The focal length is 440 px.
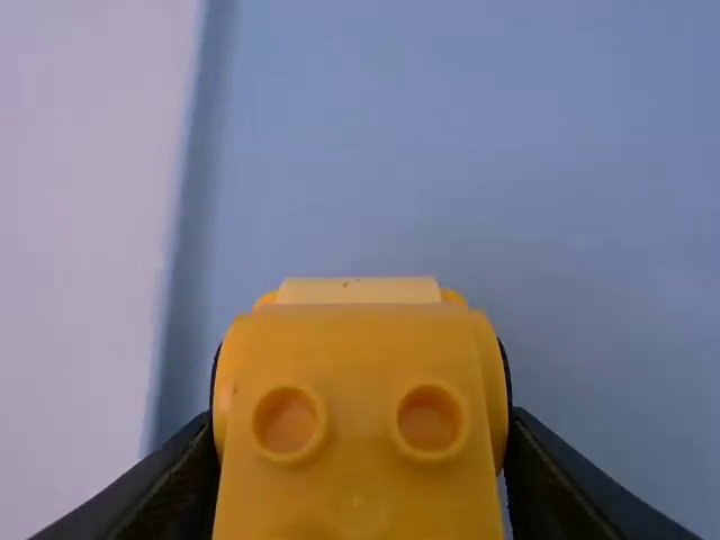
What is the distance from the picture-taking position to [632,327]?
0.12m

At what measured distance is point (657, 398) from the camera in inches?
4.43

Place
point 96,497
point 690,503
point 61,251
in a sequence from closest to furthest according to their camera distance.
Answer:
point 96,497
point 690,503
point 61,251

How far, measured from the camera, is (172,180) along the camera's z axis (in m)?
0.14

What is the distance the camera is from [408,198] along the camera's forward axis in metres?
0.13

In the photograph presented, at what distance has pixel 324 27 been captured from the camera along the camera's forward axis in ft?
0.48

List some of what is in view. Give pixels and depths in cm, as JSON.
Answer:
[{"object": "taxi", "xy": [361, 449], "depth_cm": 6.8}]

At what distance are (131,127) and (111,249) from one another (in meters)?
0.04

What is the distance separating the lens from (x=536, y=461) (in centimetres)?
7.6

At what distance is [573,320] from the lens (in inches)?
4.66

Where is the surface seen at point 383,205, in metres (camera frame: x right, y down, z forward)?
(0.006, -0.020, 0.129)

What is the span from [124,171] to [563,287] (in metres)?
0.14

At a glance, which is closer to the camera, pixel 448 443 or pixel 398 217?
pixel 448 443

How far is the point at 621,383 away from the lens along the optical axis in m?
0.11

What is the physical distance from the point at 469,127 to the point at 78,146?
0.12m

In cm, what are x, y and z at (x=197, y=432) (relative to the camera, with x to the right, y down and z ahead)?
(-3.1, 2.9, 8.2)

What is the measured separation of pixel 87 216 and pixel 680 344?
0.17m

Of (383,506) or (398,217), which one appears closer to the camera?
(383,506)
